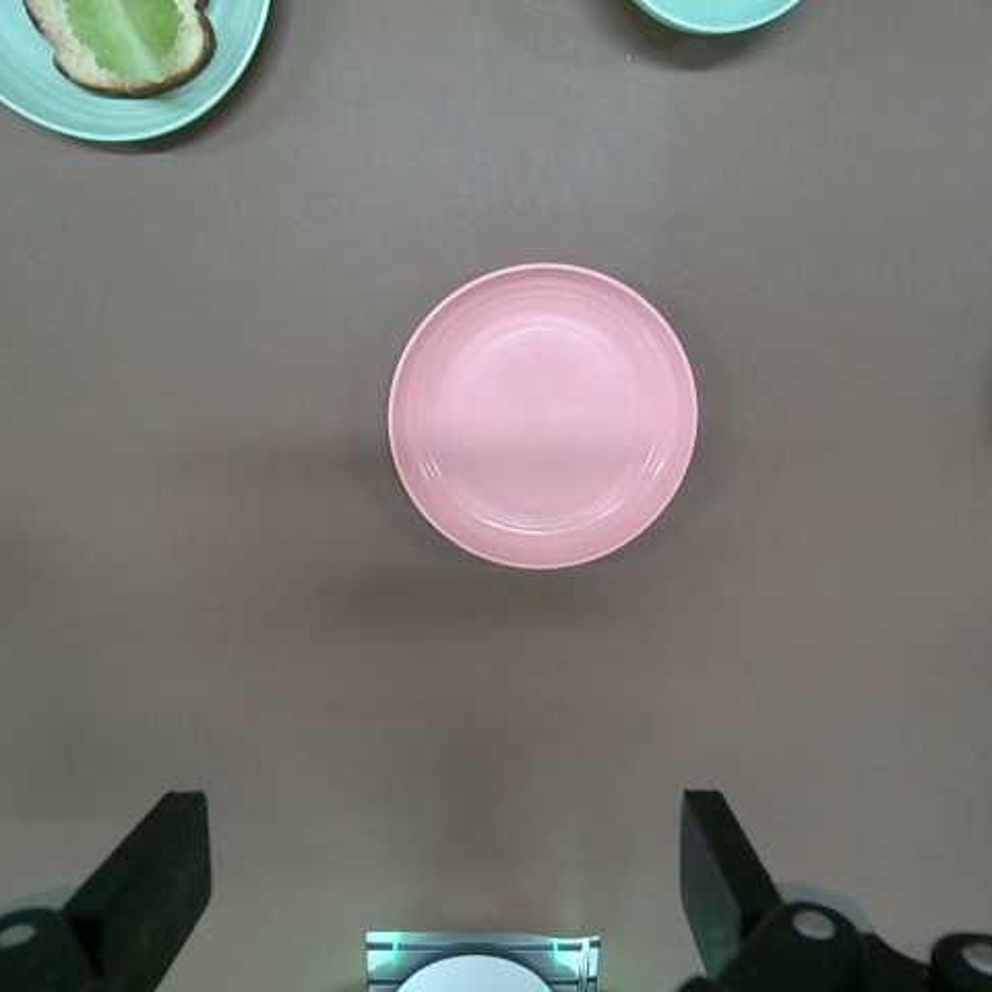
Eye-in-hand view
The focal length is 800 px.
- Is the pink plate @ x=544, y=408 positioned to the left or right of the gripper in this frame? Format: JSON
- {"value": "right"}
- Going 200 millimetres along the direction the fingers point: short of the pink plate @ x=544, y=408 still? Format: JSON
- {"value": true}
